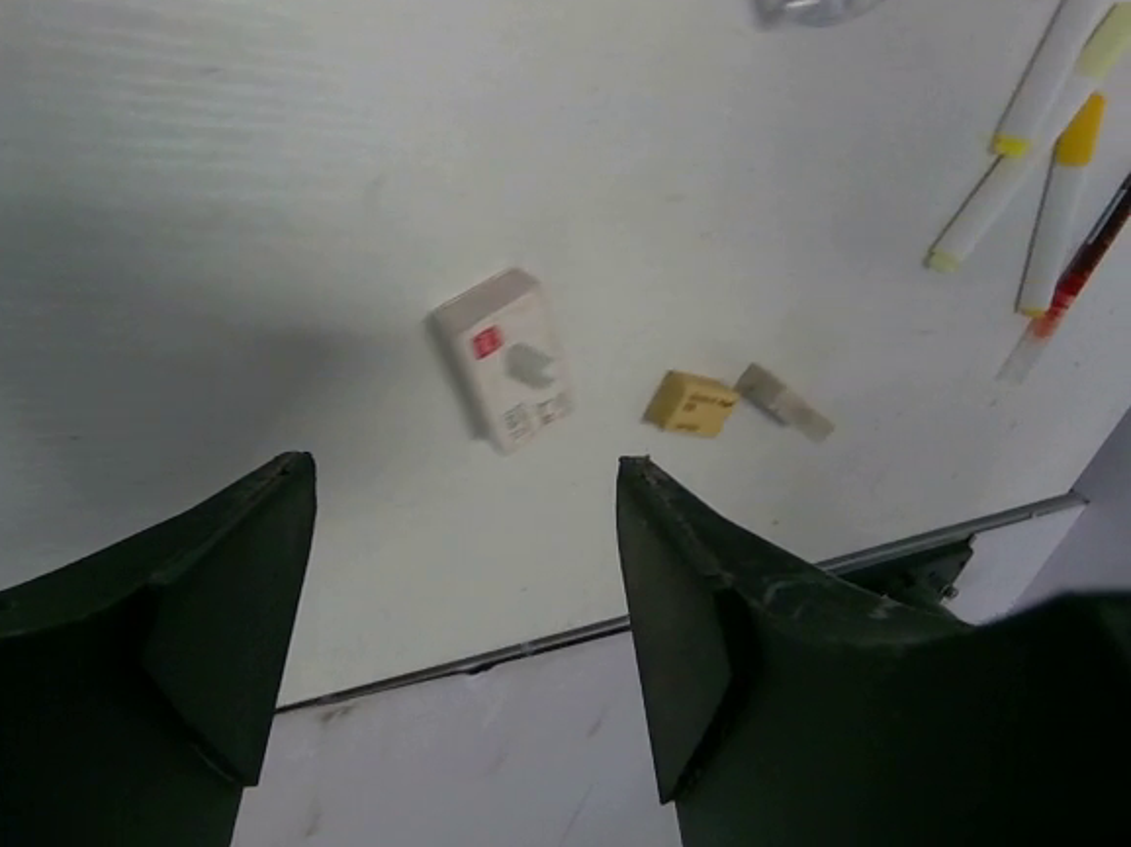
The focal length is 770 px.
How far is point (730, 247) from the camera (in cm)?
27.6
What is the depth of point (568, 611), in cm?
35.3
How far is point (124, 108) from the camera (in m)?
0.162
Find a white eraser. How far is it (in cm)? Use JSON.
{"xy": [497, 333], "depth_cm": 22.5}
